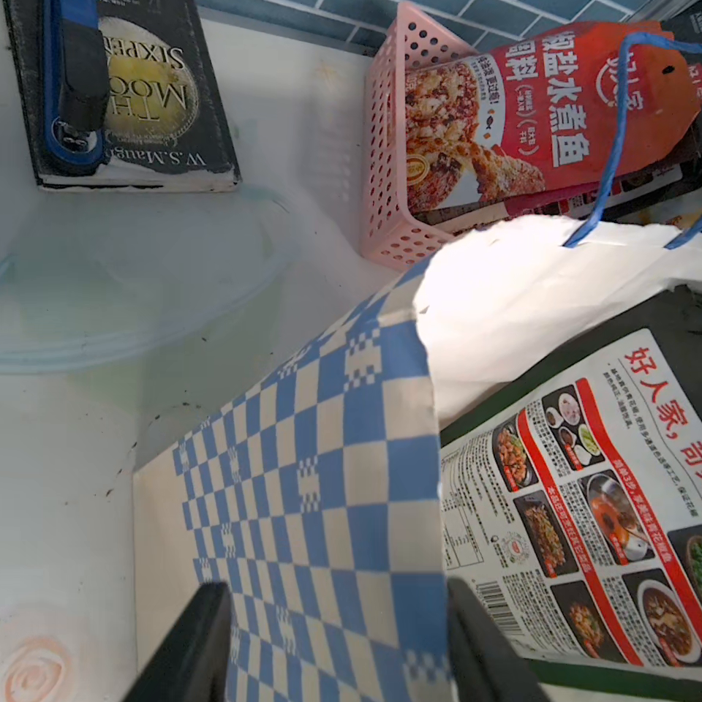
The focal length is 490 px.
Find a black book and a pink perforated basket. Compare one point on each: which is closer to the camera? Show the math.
Black book: at (159, 145), depth ≈ 38.0 cm
Pink perforated basket: at (398, 243), depth ≈ 44.9 cm
Depths: 38.0 < 44.9
Closer to the camera: black book
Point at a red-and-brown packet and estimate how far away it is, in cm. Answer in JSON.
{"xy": [510, 115], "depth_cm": 45.3}
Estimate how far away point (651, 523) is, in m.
0.23
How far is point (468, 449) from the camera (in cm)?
29.6
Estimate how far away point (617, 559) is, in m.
0.24
